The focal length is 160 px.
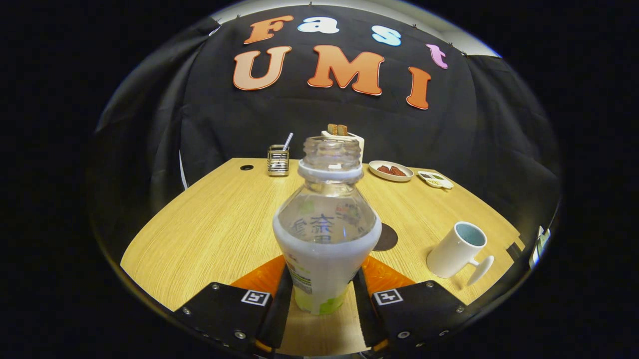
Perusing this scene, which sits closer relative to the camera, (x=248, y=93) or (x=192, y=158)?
(x=248, y=93)

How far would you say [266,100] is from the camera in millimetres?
618

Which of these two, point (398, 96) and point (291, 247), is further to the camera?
point (398, 96)

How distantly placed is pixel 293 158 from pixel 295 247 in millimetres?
724

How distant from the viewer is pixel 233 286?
7.0 centimetres

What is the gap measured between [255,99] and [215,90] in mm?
259

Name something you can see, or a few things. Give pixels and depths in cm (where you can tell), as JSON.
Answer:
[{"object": "straw", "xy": [287, 141], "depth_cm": 56.7}, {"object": "white cup", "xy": [456, 249]}, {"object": "white box", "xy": [356, 140]}, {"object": "wooden table", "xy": [209, 234], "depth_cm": 24.5}, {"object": "clear plastic bottle", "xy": [324, 234]}, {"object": "dark round coaster", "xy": [387, 237], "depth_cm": 30.0}]

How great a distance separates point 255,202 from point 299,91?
580 millimetres

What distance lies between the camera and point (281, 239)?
0.263 ft

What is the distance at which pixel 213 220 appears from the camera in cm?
28.6

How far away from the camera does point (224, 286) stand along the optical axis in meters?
0.067

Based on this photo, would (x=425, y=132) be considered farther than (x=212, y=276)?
Yes

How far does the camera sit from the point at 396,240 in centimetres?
29.1

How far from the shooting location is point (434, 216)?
38.5 cm

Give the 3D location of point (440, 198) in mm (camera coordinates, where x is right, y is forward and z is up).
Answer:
(422, 485, -51)

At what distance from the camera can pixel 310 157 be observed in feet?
0.264

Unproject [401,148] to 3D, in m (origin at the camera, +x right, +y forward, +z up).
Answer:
(0.420, 0.799, 0.235)

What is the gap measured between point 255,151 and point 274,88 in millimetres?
365
